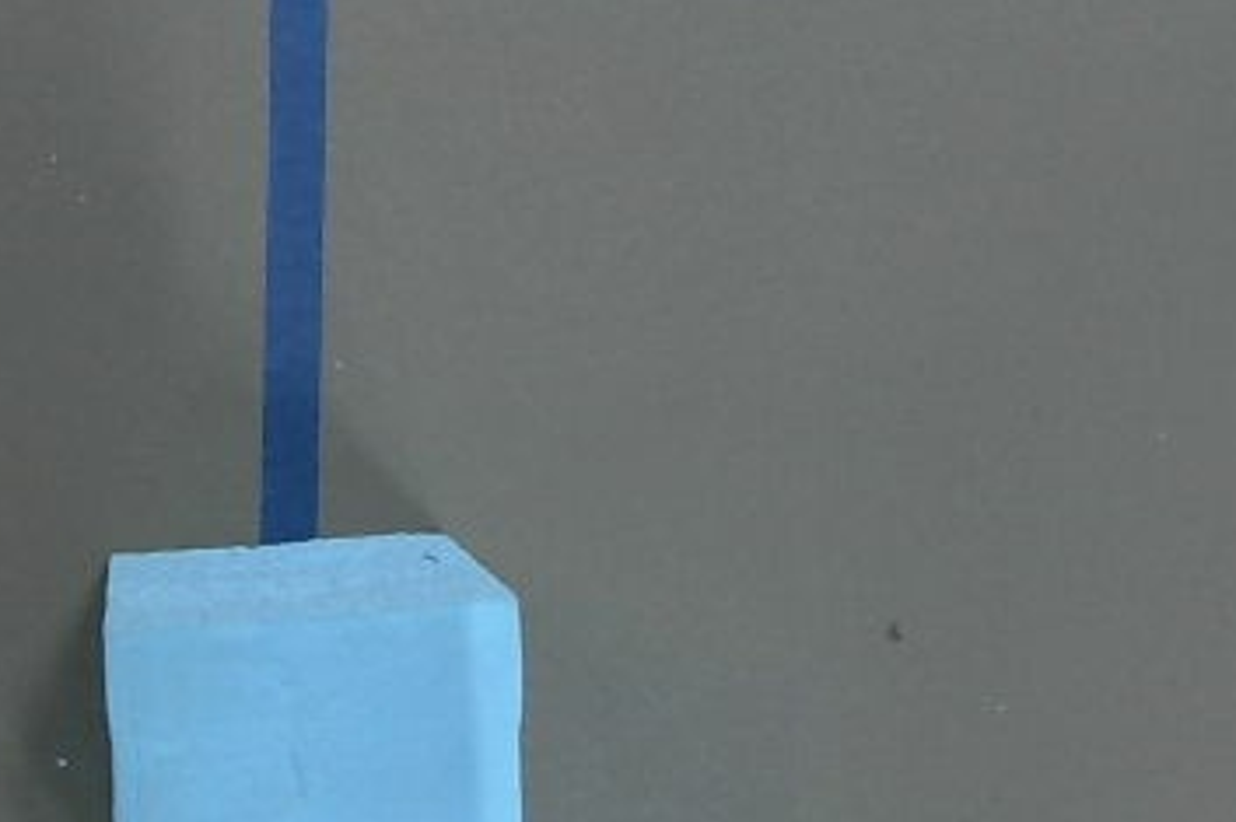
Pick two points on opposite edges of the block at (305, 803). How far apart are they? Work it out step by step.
True size ≈ 5.6 cm
Edges: (118, 806), (521, 801)
Size in the image = √((521 - 118)² + (806 - 801)²) = 403 px
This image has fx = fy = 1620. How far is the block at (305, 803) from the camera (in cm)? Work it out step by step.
Distance from the camera = focal length · true size / size in the image = 1620 · 5.6 / 403 = 22.5 cm
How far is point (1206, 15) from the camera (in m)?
0.307
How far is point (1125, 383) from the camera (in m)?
0.307
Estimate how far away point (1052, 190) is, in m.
0.303
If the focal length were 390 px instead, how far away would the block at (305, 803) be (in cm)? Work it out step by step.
Distance from the camera = focal length · true size / size in the image = 390 · 5.6 / 403 = 5.4 cm
